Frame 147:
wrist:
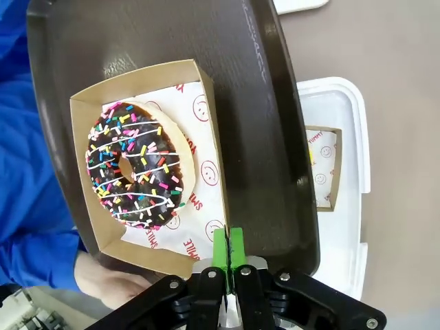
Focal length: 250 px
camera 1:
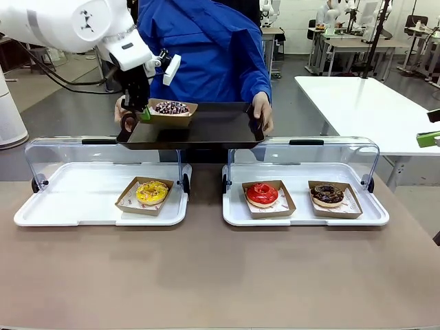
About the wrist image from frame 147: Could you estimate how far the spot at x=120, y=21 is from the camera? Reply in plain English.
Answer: The spot at x=120, y=21 appears at a camera distance of 18.0 cm.
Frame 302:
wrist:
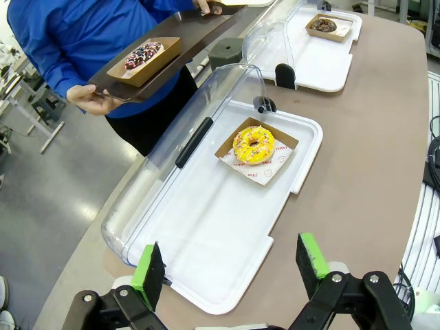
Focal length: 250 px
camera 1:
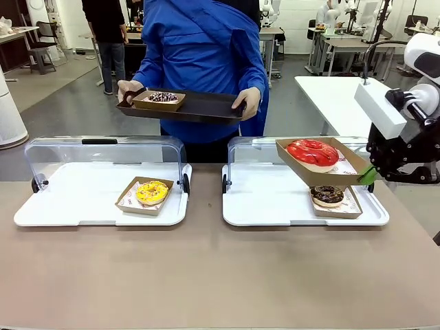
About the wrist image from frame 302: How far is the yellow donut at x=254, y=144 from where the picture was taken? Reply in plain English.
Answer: The yellow donut at x=254, y=144 is at a depth of 54.7 cm.
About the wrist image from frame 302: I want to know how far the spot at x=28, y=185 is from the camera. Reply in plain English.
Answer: The photo places the spot at x=28, y=185 at a depth of 233.5 cm.
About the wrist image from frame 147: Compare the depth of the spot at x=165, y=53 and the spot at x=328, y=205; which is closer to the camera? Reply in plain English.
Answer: Between the spot at x=165, y=53 and the spot at x=328, y=205, the lens is nearest to the spot at x=165, y=53.
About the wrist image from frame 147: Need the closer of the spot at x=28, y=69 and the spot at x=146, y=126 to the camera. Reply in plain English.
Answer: Checking the spot at x=28, y=69 against the spot at x=146, y=126, the one with less depth is the spot at x=146, y=126.
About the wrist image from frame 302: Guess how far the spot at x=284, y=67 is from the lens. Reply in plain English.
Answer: The camera is separated from the spot at x=284, y=67 by 58.6 cm.
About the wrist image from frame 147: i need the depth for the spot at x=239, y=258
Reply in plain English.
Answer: Looking through the camera, the spot at x=239, y=258 is about 11.6 cm away.
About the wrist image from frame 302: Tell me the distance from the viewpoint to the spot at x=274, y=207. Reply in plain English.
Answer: From where the picture was taken, the spot at x=274, y=207 is about 48.1 cm away.
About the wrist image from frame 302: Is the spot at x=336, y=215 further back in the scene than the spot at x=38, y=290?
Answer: No
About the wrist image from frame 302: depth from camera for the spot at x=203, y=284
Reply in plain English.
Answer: The photo places the spot at x=203, y=284 at a depth of 44.7 cm.
